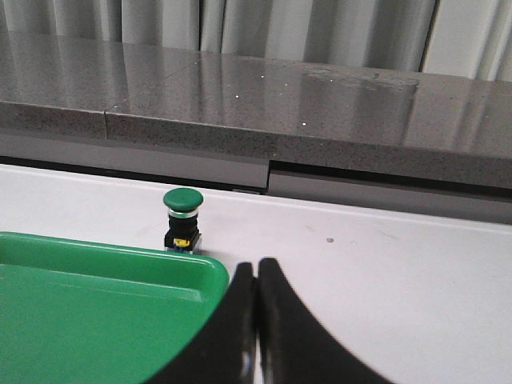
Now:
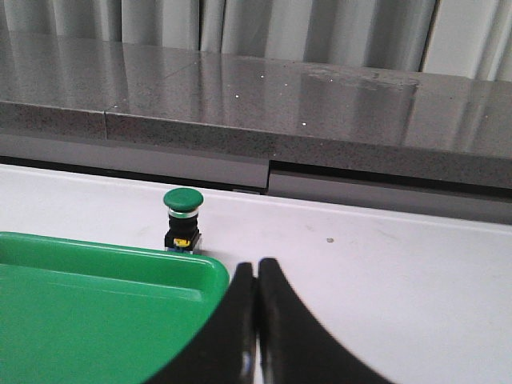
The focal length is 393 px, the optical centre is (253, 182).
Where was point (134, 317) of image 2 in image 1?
[133, 317]
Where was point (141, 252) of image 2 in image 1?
[140, 252]
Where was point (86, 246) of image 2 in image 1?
[85, 246]
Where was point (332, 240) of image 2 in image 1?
[332, 240]
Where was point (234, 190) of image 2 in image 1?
[234, 190]
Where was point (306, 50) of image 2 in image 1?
[306, 50]
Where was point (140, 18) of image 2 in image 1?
[140, 18]
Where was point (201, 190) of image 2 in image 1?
[201, 190]
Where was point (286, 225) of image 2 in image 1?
[286, 225]
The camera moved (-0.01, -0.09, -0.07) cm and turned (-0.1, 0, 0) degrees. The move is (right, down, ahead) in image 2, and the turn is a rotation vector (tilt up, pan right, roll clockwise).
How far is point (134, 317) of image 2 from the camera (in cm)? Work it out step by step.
Match in image 1: (133, 317)
Lens distortion: small
Without the rotation = (133, 317) rotated by (0.1, 0, 0) degrees = (133, 316)
Shift in x = 133 - 134 = -1 px, too small to triangulate
Depth by eye: about 33.8 cm
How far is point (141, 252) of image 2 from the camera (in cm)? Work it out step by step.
Match in image 1: (140, 252)
Lens distortion: small
Without the rotation = (140, 252) rotated by (0.1, 0, 0) degrees = (140, 251)
Shift in x = 140 - 141 = -1 px, too small to triangulate
Depth by eye: about 37.9 cm
